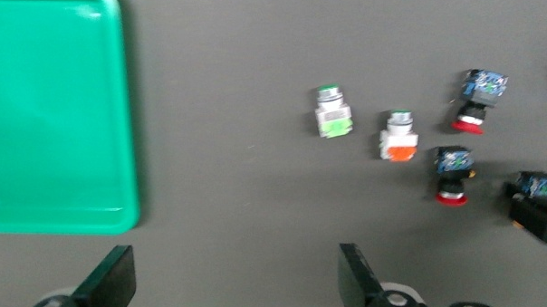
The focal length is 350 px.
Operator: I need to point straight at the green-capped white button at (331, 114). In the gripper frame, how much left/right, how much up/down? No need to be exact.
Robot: 10 cm to the right, 6 cm up
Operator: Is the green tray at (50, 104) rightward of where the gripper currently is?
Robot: no
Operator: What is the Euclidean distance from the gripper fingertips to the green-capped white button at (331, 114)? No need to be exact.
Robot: around 30 cm
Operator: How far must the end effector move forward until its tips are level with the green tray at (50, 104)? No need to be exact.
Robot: around 31 cm
